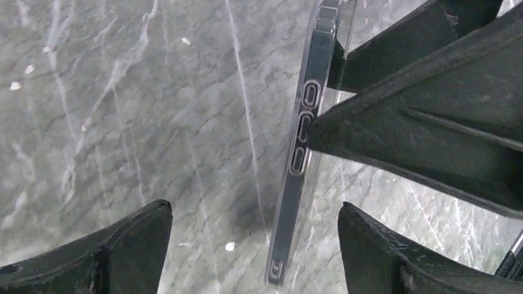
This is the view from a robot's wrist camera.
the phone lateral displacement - Right 2.6cm.
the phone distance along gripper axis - 2.9cm.
